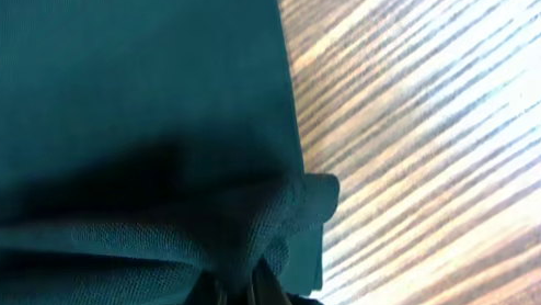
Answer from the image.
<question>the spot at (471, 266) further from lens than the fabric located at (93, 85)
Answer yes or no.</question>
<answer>yes</answer>
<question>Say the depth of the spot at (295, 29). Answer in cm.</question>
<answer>13.2 cm</answer>
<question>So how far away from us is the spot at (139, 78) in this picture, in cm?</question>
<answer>13.2 cm</answer>
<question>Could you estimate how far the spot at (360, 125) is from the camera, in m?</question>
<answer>0.145 m</answer>
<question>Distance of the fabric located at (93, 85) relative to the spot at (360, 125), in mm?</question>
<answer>107 mm</answer>
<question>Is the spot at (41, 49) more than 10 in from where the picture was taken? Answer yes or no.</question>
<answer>no</answer>
